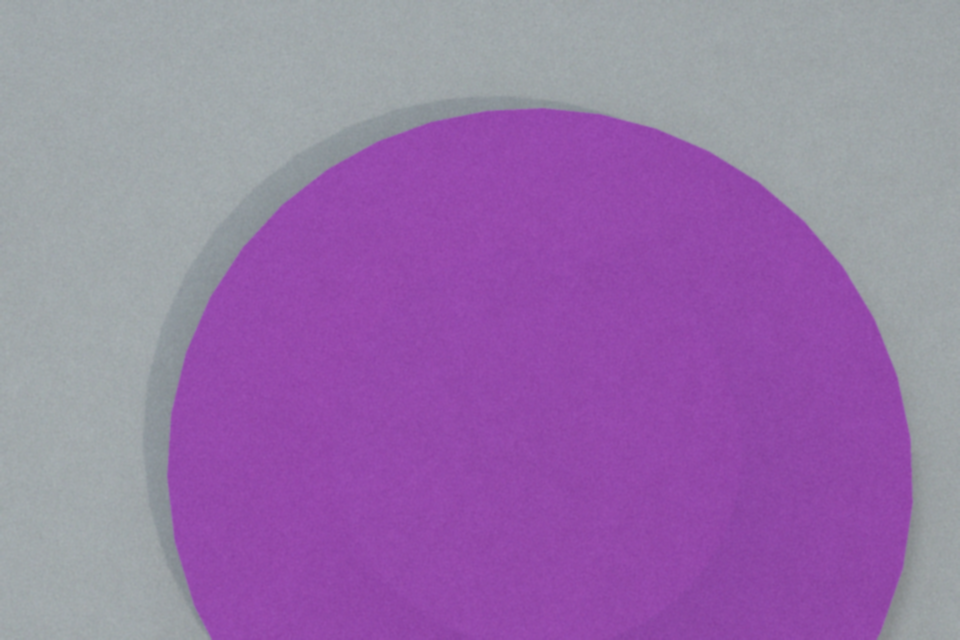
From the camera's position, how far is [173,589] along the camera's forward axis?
270mm

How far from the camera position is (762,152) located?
0.319 m

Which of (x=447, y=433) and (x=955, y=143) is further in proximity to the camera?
(x=955, y=143)

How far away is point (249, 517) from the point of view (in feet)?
0.873

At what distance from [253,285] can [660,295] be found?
4.89 inches

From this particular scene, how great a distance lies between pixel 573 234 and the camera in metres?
0.302

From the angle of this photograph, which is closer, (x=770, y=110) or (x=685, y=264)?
(x=685, y=264)

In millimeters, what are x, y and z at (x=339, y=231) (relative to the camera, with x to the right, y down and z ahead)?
(-43, -27, 296)

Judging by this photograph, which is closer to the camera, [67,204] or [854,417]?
[854,417]

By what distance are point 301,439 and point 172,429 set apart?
3.6cm

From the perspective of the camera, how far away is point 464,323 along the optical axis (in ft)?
0.963

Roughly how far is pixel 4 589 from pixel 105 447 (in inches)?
1.84

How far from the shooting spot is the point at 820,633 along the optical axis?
0.253 m

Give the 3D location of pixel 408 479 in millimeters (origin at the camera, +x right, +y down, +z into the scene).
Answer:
(-21, 46, 277)

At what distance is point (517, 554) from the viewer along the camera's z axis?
0.884 feet

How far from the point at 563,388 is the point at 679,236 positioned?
60mm

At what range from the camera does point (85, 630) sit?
10.50 inches
